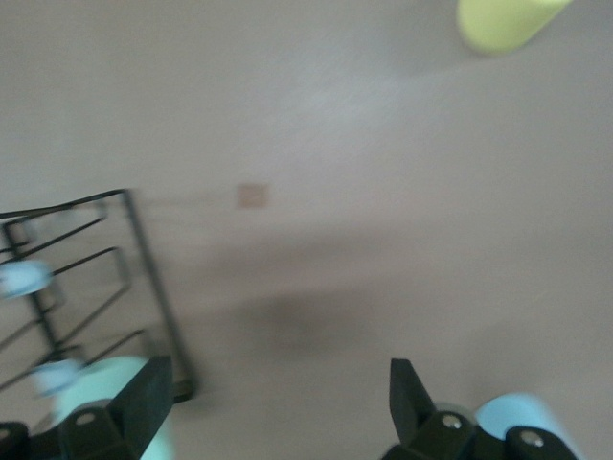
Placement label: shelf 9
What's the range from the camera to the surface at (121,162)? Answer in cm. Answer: 35.8
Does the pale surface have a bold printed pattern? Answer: No, it looks mostly plain, with soft shadows and one small tan square on it.
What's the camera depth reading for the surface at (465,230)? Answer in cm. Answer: 35.8
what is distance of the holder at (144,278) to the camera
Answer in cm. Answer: 37.5
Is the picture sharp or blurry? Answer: Blurry and soft
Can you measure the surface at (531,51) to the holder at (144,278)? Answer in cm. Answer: 42.7
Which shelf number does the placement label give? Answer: The label gives shelf 9.
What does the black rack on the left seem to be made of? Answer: It seems to be made of metal wire or thin rods.
